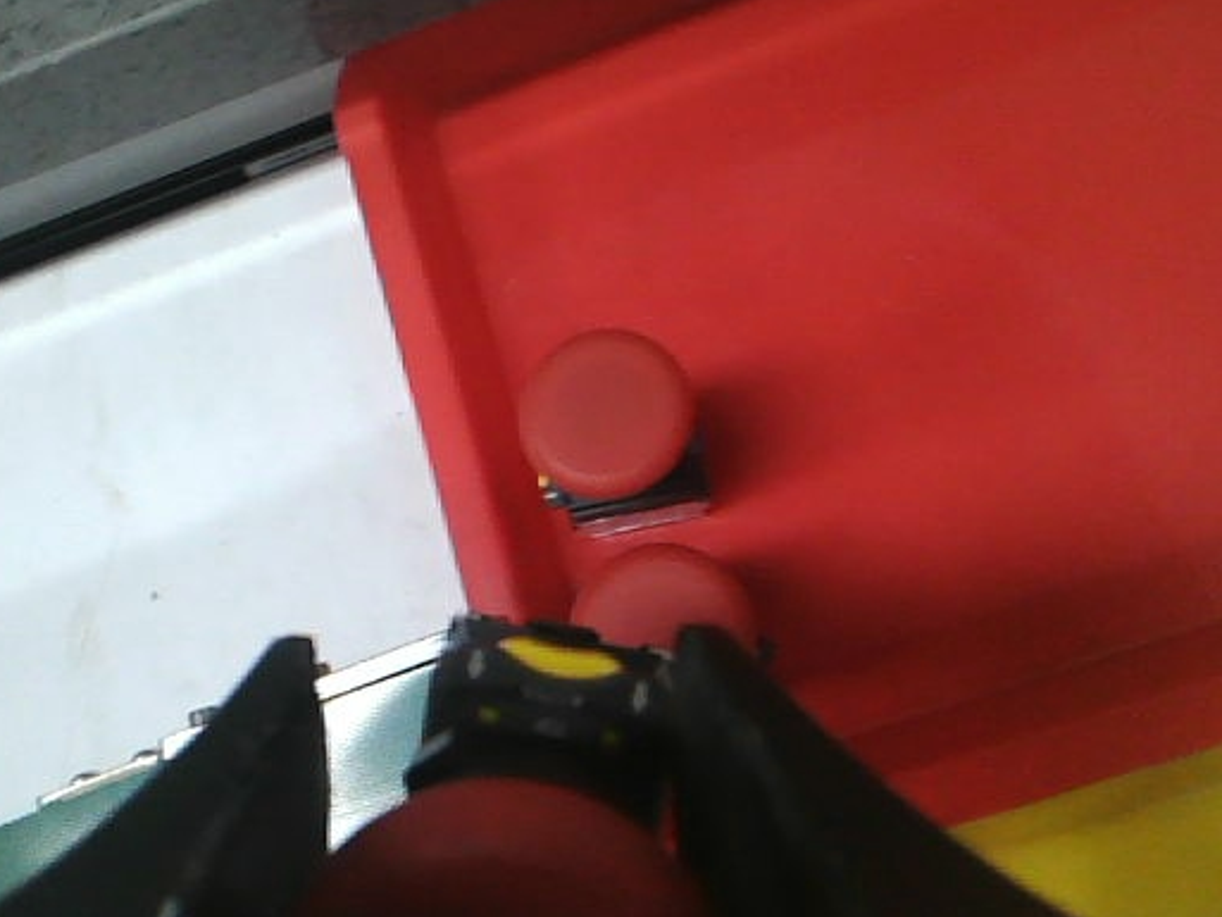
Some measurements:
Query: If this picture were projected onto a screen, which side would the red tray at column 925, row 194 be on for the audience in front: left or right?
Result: right
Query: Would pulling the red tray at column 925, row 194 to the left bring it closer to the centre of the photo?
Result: yes
